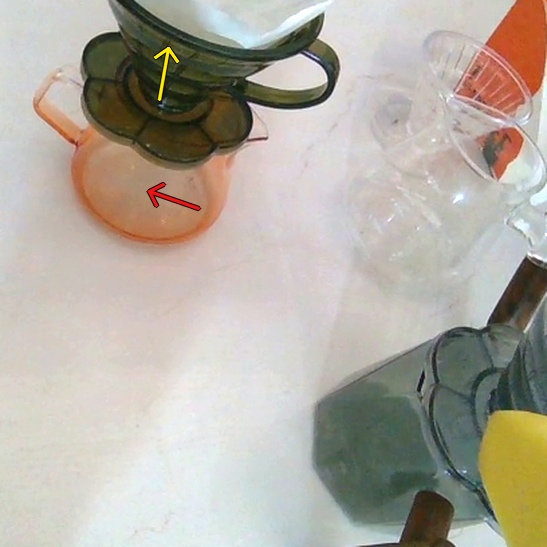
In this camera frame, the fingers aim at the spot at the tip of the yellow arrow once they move up.
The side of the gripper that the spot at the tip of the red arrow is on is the left.
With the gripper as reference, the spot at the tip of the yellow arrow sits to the left.
